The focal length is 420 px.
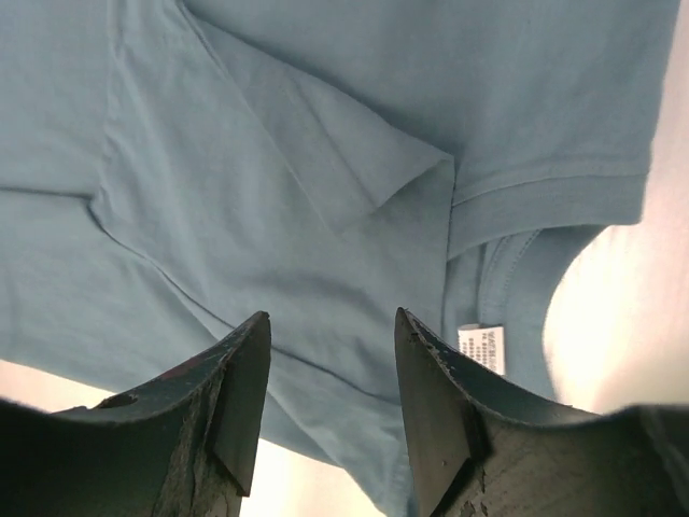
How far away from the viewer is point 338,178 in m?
0.206

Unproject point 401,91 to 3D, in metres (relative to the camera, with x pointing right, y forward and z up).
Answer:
(0.025, 0.189, 0.077)

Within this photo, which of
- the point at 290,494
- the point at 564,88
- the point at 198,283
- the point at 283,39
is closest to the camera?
the point at 564,88

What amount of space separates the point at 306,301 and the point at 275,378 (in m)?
0.058

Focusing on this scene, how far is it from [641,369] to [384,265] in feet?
0.421

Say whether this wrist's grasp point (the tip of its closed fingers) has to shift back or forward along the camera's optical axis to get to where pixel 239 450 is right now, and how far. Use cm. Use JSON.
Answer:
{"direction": "back", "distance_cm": 5.2}

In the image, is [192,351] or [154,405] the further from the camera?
[192,351]

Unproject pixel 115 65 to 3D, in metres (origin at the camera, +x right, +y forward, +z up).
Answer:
(-0.125, 0.229, 0.108)

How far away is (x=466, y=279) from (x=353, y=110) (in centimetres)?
9.6

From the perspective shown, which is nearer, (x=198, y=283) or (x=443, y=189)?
(x=443, y=189)

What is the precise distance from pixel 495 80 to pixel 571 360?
0.134m

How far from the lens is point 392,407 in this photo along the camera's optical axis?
0.239 metres

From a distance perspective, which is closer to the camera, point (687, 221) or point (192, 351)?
point (687, 221)

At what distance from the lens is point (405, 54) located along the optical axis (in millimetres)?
184

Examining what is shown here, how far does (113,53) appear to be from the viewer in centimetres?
22.7

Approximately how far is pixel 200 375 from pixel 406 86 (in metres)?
0.154

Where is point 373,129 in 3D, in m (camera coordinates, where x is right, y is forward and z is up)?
(0.013, 0.194, 0.061)

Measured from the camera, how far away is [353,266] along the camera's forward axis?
0.220 metres

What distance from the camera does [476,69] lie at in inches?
6.96

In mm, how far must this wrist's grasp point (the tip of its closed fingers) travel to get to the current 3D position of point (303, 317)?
92

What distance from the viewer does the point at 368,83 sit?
0.631 feet

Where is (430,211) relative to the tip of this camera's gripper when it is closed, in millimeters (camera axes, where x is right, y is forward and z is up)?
(44, 51, 44)

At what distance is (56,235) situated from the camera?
28.1 centimetres

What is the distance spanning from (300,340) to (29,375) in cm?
25.4

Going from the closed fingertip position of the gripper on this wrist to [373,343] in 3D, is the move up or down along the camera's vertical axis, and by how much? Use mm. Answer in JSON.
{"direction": "down", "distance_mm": 24}

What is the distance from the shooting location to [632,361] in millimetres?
193

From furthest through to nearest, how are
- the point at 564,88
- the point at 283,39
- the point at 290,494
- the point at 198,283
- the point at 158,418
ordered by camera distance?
the point at 290,494
the point at 198,283
the point at 283,39
the point at 564,88
the point at 158,418
